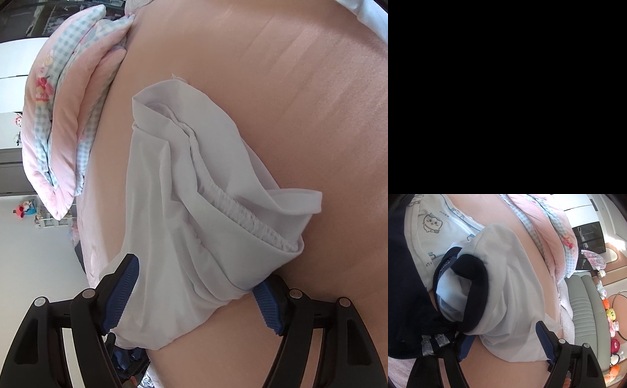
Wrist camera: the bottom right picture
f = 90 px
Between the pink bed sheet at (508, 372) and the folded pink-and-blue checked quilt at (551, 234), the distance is 0.710 meters.
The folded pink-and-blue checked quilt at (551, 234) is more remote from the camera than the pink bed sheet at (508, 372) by 0.382 meters.
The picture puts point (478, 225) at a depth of 0.171 meters.
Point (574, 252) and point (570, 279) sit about 0.875 meters from each other.
